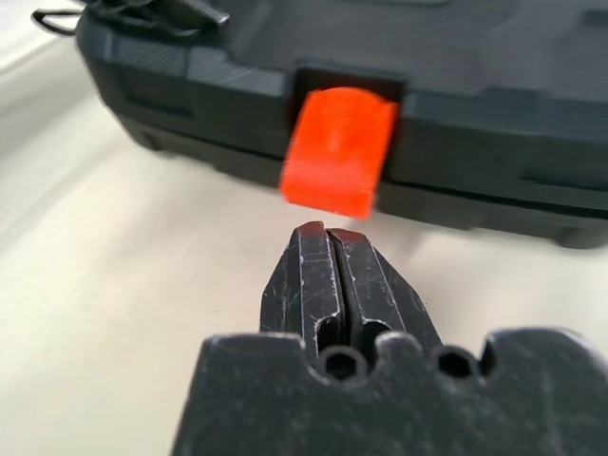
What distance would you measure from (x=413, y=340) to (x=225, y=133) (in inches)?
4.40

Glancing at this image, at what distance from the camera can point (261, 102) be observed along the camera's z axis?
0.405ft

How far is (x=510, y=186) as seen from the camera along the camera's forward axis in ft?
0.394

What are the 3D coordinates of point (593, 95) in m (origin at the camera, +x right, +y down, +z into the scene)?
(0.082, -0.036, 0.105)

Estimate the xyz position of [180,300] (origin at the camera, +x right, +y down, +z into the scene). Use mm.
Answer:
(-47, 29, 148)

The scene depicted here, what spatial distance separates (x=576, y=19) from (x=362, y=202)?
0.091m

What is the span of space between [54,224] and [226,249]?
85 mm

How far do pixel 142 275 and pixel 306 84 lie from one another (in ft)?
0.327

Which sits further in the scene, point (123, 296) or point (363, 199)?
point (123, 296)

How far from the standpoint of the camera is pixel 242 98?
125 mm

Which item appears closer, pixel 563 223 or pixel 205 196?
pixel 563 223

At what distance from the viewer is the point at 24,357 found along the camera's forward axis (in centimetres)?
14.2

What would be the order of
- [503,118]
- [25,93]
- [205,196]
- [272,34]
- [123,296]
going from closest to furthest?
[503,118] < [272,34] < [123,296] < [205,196] < [25,93]

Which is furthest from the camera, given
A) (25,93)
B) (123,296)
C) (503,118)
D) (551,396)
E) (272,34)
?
(25,93)

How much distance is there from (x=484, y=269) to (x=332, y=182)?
0.075 m

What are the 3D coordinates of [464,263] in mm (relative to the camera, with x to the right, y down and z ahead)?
(63, 14, 143)

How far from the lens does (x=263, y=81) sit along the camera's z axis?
0.397 ft

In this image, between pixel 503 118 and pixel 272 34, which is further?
pixel 272 34

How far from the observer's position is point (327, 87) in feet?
0.398

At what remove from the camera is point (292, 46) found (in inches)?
4.86

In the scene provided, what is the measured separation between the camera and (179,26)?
128mm

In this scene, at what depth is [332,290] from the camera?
0.070 metres

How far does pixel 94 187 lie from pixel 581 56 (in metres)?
0.200
